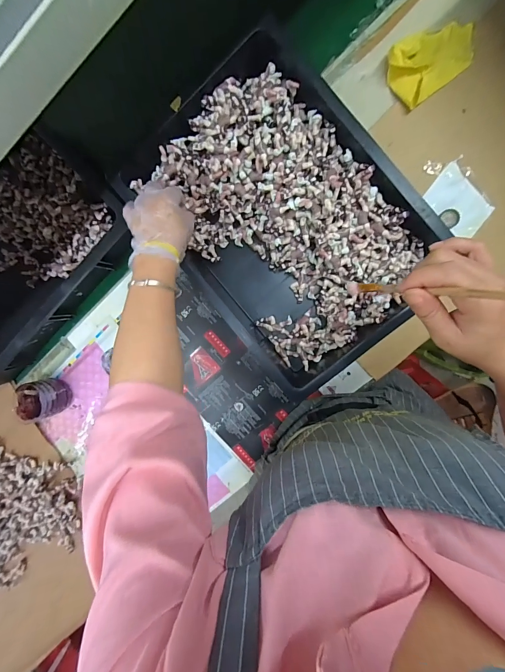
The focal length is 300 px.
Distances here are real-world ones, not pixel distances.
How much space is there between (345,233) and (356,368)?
231 millimetres

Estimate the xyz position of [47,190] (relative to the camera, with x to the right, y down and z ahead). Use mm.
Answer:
(-363, -258, 532)

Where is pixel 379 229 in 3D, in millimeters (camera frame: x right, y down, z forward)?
(182, -153, 431)

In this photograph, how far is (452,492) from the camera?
0.210 metres

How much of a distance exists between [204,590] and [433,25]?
0.750 metres

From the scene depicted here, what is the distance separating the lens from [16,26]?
190mm

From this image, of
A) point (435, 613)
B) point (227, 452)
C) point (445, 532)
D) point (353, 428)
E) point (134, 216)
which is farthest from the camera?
point (227, 452)

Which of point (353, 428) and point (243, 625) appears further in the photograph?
point (353, 428)

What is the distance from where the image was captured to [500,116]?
1.451 feet

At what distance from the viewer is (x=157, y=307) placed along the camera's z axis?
337 mm

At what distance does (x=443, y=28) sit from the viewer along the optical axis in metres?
0.444

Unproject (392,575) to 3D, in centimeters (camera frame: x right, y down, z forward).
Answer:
(8.2, 14.0, 17.5)

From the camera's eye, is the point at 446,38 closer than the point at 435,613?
No

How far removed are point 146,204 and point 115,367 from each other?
20.8cm

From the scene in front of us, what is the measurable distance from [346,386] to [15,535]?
716 millimetres

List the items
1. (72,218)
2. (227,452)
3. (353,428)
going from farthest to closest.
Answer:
(227,452)
(72,218)
(353,428)

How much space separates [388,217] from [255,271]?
0.218 m

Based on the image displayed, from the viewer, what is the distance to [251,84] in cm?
45.5

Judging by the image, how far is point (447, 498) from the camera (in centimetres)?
20.7

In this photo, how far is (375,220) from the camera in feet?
1.435

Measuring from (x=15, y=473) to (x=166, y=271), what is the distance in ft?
1.844

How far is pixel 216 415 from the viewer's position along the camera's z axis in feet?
1.849

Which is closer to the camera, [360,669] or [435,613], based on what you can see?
[360,669]
